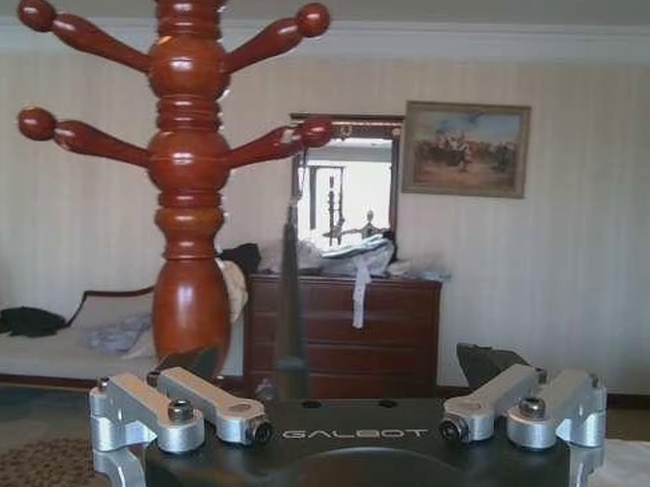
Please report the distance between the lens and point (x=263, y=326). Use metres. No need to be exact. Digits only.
3.2
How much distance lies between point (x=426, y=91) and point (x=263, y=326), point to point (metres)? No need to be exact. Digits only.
1.9
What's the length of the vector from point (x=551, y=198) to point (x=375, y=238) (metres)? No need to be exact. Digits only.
1.2
